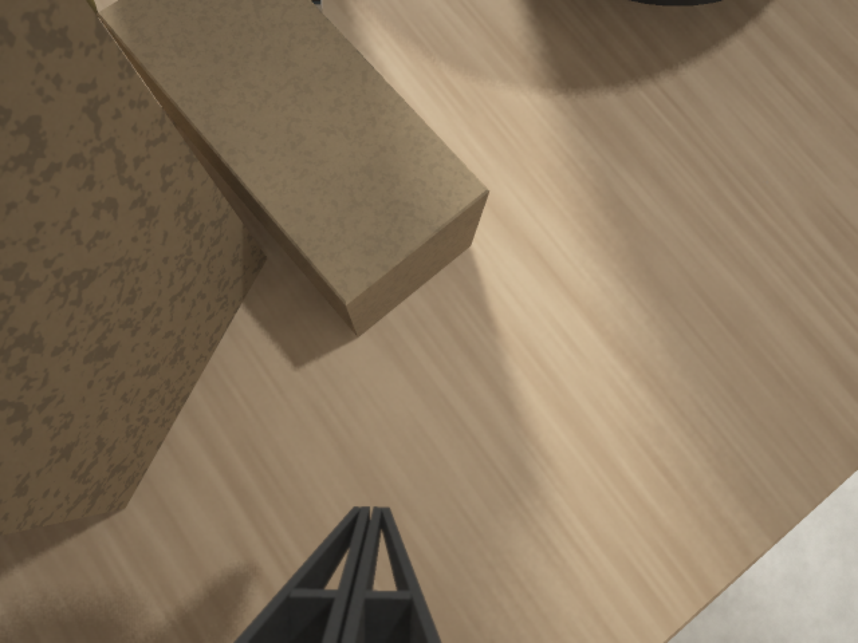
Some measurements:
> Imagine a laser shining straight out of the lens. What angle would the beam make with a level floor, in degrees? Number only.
77
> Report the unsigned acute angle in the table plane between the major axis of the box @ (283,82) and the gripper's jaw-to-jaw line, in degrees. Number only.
48
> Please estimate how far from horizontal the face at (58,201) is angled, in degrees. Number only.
90
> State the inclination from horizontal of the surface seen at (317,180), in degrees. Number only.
0
